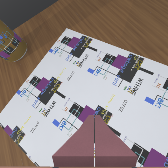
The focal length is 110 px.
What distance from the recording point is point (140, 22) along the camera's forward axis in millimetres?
184

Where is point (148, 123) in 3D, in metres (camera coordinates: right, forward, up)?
(0.080, 0.132, -0.049)

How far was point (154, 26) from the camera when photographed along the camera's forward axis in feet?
0.570

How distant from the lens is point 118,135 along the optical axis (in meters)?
0.137

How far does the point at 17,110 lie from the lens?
19.3 cm

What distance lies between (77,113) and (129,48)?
13.1 centimetres

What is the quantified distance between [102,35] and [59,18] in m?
0.112

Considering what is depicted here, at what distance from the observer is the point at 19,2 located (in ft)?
5.774

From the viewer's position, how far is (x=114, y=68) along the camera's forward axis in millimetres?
169

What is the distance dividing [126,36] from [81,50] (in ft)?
0.264

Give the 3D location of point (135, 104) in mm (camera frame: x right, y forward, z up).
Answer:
(69, 143, -27)

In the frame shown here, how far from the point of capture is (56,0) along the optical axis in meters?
1.532

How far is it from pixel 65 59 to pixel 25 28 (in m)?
0.145

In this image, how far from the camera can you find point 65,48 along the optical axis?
0.690 feet

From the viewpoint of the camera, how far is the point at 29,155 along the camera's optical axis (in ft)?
0.530

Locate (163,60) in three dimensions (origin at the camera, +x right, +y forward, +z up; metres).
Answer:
(0.114, 0.152, 0.034)
